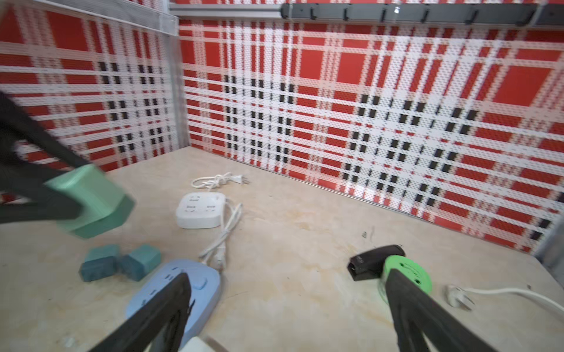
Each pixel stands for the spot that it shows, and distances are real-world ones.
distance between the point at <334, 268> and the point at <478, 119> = 483mm
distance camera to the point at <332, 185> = 702mm
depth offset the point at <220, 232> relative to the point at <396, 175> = -176mm
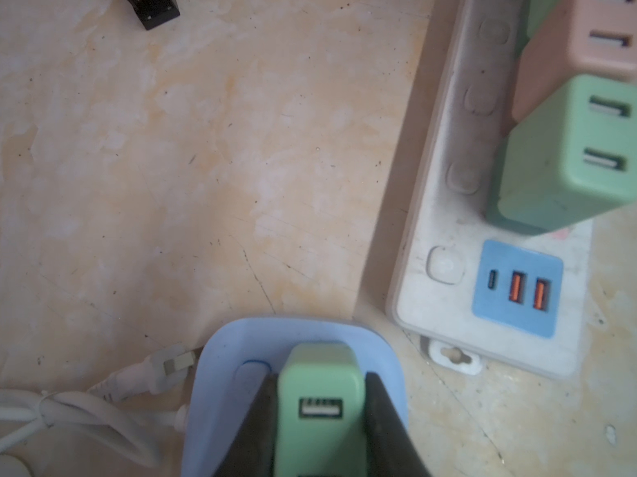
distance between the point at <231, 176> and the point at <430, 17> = 172mm
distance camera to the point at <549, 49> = 104mm
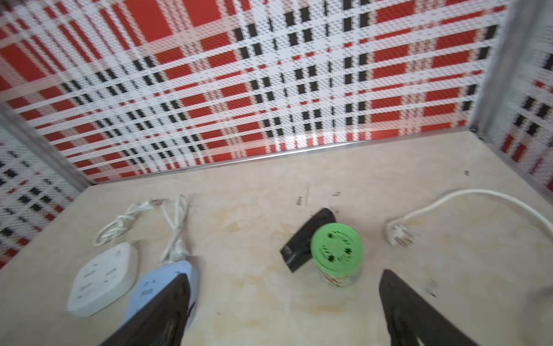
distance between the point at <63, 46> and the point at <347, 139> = 704mm
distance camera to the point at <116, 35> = 440mm
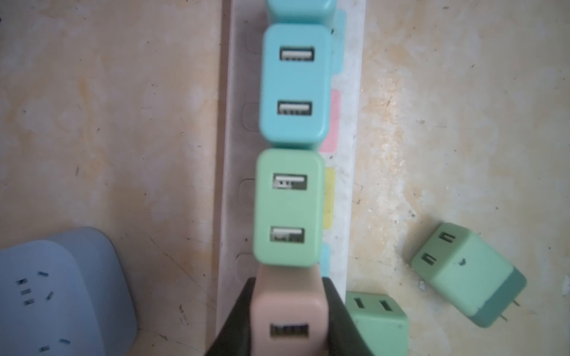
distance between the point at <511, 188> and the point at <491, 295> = 74mm
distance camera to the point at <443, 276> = 121mm
